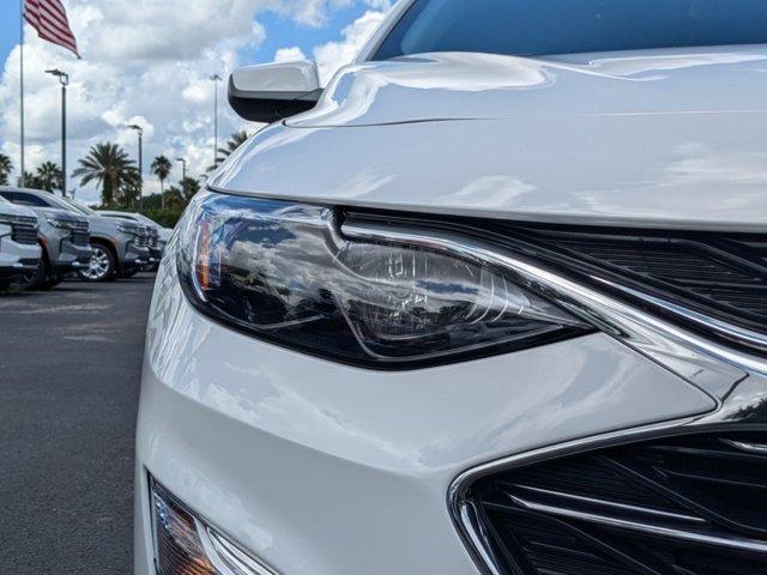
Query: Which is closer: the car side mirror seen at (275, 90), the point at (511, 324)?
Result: The point at (511, 324).
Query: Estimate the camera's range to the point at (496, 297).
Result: 2.93 metres.
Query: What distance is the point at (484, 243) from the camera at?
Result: 2.93 metres.
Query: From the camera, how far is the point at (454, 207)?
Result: 2.93 metres.
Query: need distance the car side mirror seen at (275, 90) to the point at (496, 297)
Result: 0.92 metres.
